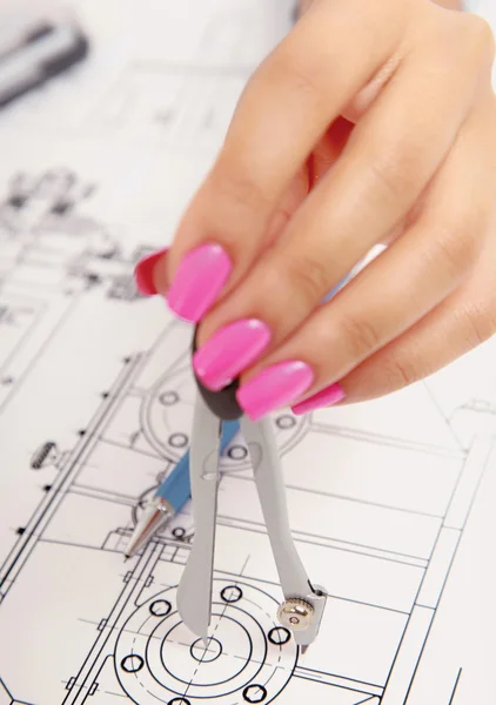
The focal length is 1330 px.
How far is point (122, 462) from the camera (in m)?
0.320
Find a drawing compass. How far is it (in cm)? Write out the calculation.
Position in the image: (274, 517)
Edge pixels: (194, 338), (302, 649)
Span in the image = sqrt((302 - 194)**2 + (649 - 338)**2) = 329 px
Real span ~ 6.7 cm
Depth = focal length * real span / span in the image = 1330 * 6.7 / 329 = 27.1 cm
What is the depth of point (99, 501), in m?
0.311
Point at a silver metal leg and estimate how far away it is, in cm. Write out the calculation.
Position in the image: (203, 521)
Edge pixels: (196, 633), (199, 394)
Span in the image = sqrt((199 - 196)**2 + (633 - 394)**2) = 239 px
Real span ~ 4.9 cm
Depth = focal length * real span / span in the image = 1330 * 4.9 / 239 = 27.3 cm
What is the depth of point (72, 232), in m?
0.395
